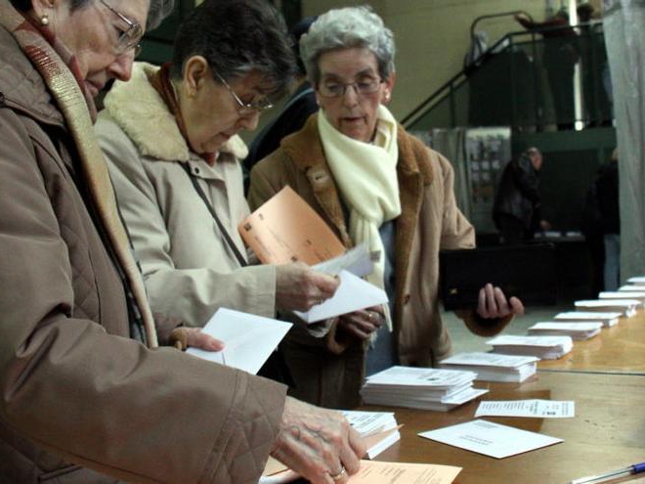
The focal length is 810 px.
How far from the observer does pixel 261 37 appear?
1.96 metres

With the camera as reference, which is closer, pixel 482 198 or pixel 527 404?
pixel 527 404

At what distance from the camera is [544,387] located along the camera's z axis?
199cm

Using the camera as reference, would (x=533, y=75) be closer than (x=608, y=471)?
No

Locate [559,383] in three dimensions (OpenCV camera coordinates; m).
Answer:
(0.60, 0.36, 2.02)

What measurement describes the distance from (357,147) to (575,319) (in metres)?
1.06

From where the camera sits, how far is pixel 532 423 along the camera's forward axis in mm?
1647

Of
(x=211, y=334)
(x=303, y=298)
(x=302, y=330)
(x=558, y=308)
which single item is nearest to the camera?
(x=211, y=334)

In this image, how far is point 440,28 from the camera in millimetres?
13090

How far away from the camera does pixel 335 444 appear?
112 centimetres

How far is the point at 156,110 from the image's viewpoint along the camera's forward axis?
200 centimetres

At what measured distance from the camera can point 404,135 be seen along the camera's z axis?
9.08 ft

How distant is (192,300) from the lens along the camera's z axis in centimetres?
182

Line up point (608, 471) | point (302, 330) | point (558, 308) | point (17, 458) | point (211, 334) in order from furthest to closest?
point (558, 308) → point (302, 330) → point (211, 334) → point (608, 471) → point (17, 458)

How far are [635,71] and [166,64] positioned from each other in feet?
10.8

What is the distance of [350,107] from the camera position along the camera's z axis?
8.53ft

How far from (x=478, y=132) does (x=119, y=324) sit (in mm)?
9353

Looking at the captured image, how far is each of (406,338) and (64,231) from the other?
5.40 feet

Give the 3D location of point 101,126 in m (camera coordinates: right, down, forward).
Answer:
(-0.53, -0.28, 1.95)

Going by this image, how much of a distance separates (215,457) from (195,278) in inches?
36.1

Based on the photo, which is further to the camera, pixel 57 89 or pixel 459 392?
pixel 459 392

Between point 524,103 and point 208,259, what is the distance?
850 cm

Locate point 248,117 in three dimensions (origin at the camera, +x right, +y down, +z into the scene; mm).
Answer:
(-187, -315, 2055)
